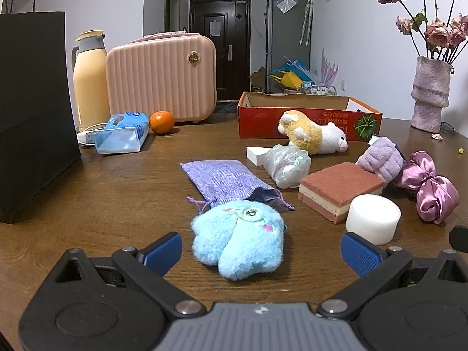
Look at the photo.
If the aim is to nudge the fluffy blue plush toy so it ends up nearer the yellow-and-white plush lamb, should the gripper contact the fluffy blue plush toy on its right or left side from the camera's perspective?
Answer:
Left.
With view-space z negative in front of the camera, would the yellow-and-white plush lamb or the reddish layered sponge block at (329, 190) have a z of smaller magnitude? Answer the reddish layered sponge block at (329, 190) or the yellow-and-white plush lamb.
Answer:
The reddish layered sponge block.
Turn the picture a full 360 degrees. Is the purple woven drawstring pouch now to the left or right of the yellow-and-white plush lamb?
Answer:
Left.
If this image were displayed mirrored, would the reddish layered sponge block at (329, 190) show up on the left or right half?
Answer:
Left.
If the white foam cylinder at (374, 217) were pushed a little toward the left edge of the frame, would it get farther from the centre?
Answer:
No.
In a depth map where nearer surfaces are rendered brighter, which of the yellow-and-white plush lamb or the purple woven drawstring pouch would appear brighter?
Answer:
The purple woven drawstring pouch.
